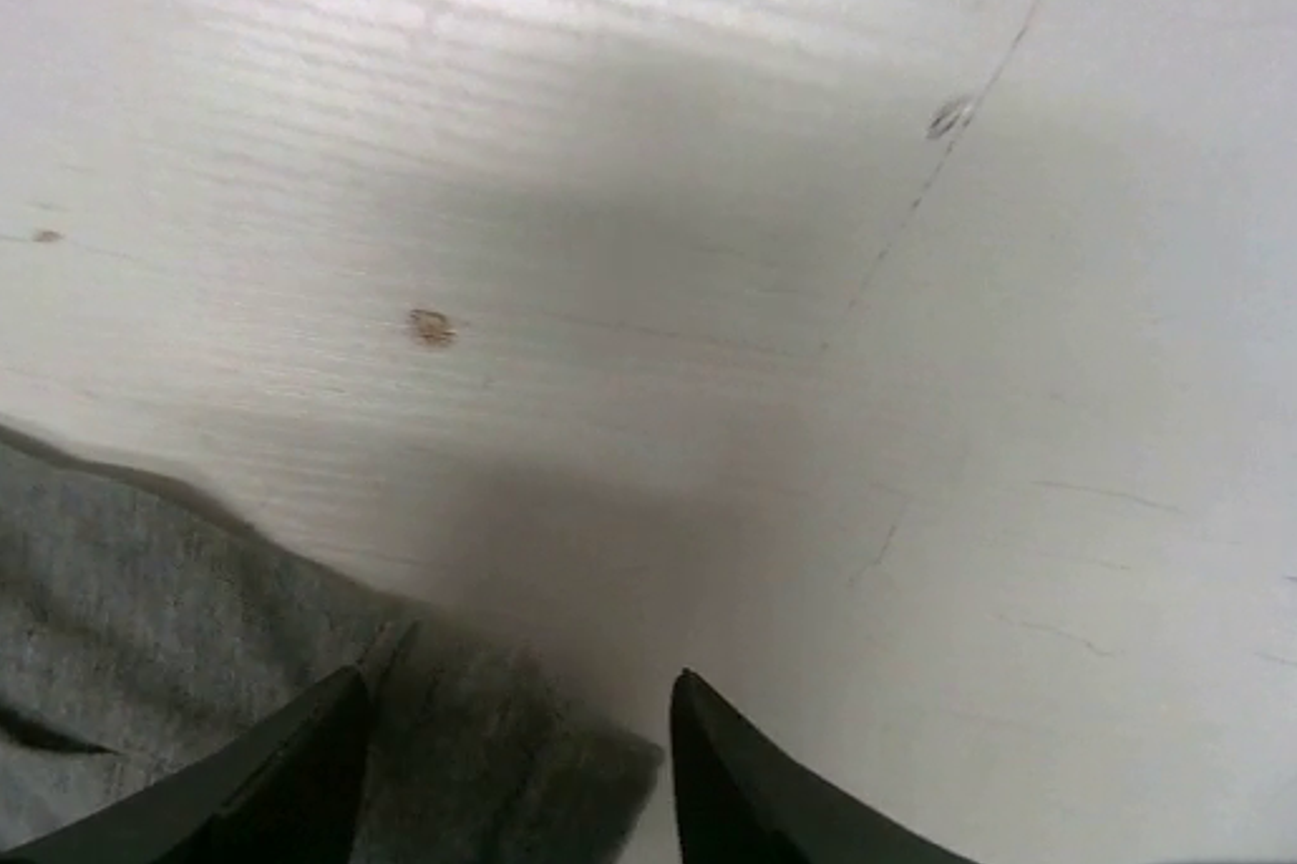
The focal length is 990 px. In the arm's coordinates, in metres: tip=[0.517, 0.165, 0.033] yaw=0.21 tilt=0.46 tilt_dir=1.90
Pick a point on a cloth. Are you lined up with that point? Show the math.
Cloth: at (6, 636)
Going straight down, the gripper lands at: (525, 636)
Offset right in the picture ≈ -0.085 m
Offset up in the picture ≈ 0.002 m
Picture right, in the arm's axes = (cos(yaw), sin(yaw)) = (cos(0.21), sin(0.21)) = (0.978, 0.208)
Picture up, in the arm's axes = (-sin(yaw), cos(yaw)) = (-0.208, 0.978)
Move = offset right × picture right + offset up × picture up = -0.085 × (0.978, 0.208) + 0.002 × (-0.208, 0.978) = (-0.084, -0.016) m
Goal = tip + move = (0.517, 0.165) + (-0.084, -0.016) = (0.433, 0.149) m
Length of the move = √((-0.084)² + (-0.016)²) = 0.086 m
Lined up (within 0.02 m)? 0.086 ≥ 0.02, so no
